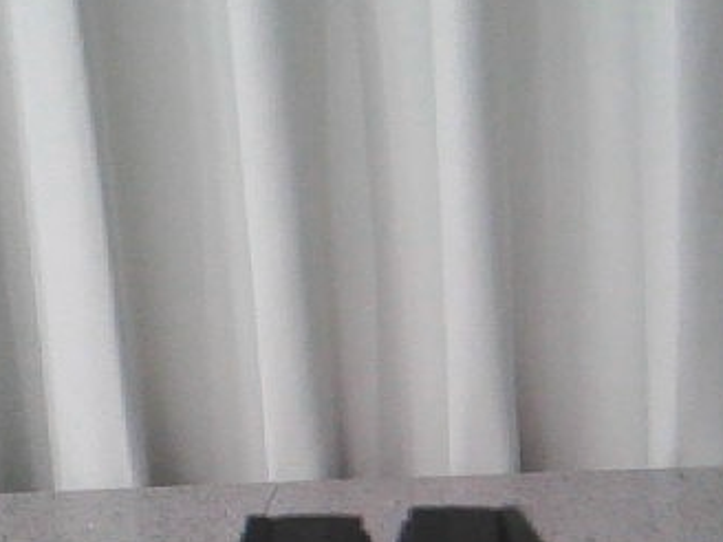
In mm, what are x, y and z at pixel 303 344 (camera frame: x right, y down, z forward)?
(-41, 52, 756)

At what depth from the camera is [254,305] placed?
29.70 inches

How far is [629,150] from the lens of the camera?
0.72 m

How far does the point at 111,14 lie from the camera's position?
2.428ft

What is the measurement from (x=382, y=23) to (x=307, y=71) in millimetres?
59

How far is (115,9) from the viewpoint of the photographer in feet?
2.43

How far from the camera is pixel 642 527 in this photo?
0.66 m

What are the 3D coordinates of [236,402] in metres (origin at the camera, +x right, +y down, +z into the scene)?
(-0.091, 0.095, 0.786)

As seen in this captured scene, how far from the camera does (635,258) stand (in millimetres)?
737

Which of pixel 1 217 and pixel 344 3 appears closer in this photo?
pixel 344 3

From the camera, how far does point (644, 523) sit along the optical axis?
66.0 cm

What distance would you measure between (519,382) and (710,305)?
0.459ft

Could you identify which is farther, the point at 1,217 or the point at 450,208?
the point at 1,217

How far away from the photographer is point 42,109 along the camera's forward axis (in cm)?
74.1

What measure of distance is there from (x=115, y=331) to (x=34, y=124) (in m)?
0.15

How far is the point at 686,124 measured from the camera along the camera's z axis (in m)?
0.70

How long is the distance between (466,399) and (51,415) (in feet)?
0.98

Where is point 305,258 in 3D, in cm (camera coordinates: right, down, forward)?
(-3.9, -0.8, 74.8)

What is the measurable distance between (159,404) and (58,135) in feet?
0.67

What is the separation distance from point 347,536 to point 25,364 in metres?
0.74

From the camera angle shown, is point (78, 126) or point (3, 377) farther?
point (3, 377)
